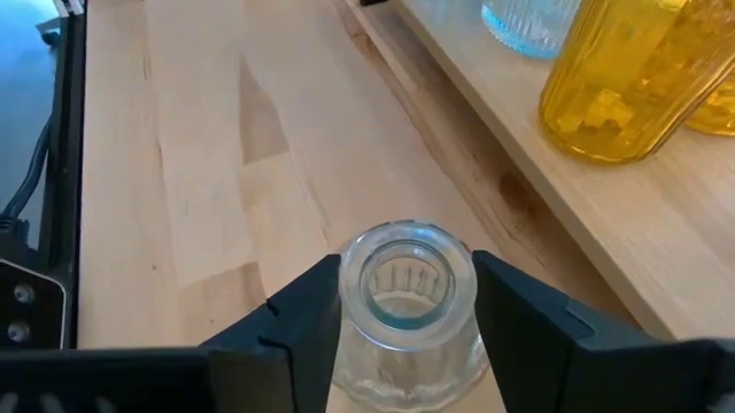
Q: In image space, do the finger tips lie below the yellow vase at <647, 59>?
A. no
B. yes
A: B
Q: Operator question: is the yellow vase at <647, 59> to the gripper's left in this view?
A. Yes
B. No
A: B
